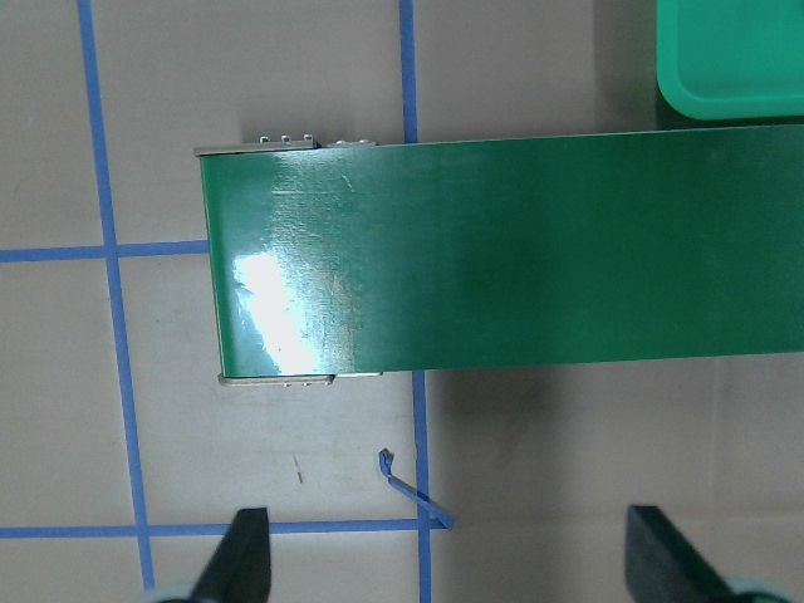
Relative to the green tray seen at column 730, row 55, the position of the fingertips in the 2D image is lower.
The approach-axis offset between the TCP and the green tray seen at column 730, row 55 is 29.0 centimetres.
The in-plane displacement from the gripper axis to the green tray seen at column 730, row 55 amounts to 22.8 centimetres to the right and 21.2 centimetres up.
